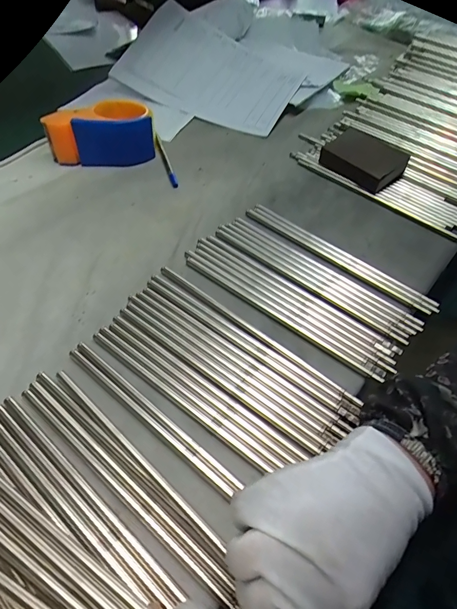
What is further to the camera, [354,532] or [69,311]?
[69,311]

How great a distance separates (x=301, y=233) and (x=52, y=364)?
301 millimetres

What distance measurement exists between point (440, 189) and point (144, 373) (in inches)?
18.24

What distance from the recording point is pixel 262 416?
0.296 metres

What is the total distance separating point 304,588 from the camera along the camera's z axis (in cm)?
17.6

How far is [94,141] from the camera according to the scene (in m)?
0.492

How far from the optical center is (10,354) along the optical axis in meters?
0.329

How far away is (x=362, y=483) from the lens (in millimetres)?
209

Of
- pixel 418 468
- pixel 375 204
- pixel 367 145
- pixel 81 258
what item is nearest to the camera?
pixel 418 468

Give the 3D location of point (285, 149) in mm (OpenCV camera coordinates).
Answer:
(87, -237, 561)

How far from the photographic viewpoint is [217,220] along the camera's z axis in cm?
44.8

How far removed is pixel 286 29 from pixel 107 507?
96.6 cm

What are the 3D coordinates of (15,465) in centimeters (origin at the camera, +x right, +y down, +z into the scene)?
(-15.5, 11.7, 26.6)

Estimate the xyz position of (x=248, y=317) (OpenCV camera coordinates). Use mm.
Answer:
(19, 13, 357)

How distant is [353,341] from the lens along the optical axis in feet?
1.132

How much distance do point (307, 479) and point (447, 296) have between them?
1268 mm

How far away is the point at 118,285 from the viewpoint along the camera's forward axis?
37.7 centimetres

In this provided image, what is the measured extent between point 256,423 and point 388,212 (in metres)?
0.338

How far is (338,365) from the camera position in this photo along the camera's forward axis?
0.336 meters

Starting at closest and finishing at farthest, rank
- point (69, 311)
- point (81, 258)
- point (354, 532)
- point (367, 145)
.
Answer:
point (354, 532) < point (69, 311) < point (81, 258) < point (367, 145)

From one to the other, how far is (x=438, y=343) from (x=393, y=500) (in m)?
1.347

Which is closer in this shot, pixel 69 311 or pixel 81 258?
pixel 69 311
